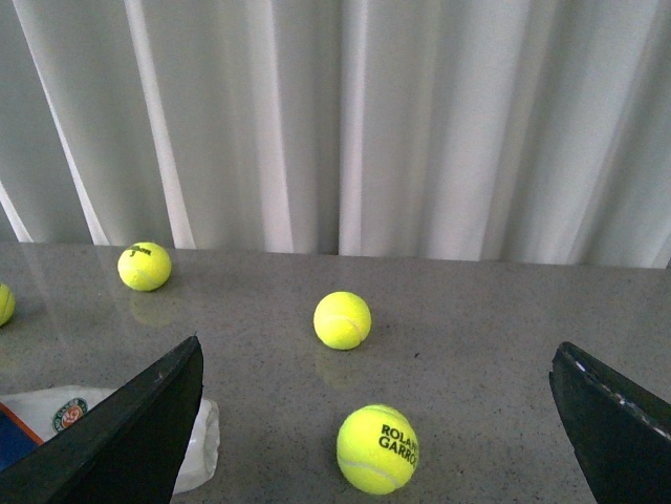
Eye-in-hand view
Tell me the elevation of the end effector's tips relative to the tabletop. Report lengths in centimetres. The drop is 27.5 cm.
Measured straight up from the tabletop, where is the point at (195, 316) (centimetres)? It's 0.0 cm up.
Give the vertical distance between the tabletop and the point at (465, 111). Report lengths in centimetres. Its height is 23.9 cm.
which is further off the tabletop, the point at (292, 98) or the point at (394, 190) It's the point at (292, 98).
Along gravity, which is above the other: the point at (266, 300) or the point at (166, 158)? The point at (166, 158) is higher.
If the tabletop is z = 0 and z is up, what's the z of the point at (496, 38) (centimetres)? It's 33.1 cm up.
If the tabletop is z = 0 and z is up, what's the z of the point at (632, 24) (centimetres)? Its height is 34.6 cm.
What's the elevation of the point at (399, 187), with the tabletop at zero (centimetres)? It's 11.9 cm up.
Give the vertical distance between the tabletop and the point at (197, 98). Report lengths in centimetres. It's 24.8 cm up.
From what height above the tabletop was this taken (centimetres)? It's 34.4 cm up.
